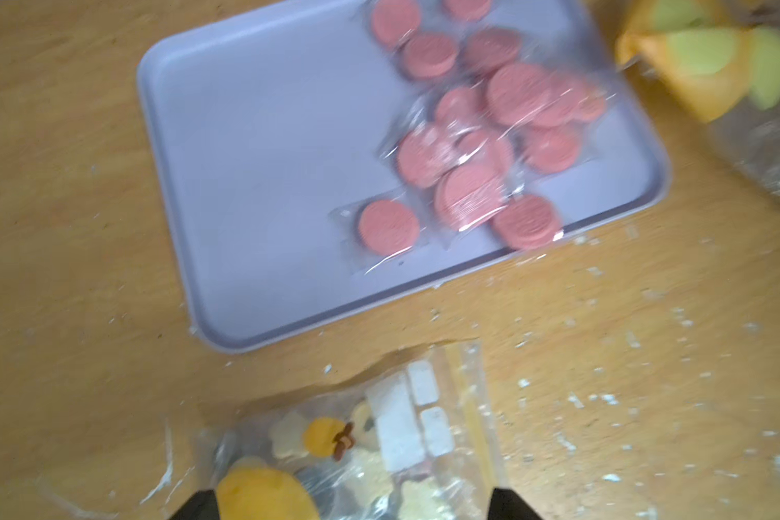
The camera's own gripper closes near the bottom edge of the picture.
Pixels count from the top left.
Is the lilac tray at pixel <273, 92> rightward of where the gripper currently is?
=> nope
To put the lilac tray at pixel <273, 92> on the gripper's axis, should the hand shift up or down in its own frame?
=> up
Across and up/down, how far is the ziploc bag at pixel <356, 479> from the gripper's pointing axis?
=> right 0.6 centimeters / down 8.7 centimeters
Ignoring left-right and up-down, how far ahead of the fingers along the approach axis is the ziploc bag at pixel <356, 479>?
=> 7.9 centimeters
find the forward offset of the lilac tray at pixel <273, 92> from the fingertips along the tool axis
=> 28.1 centimeters
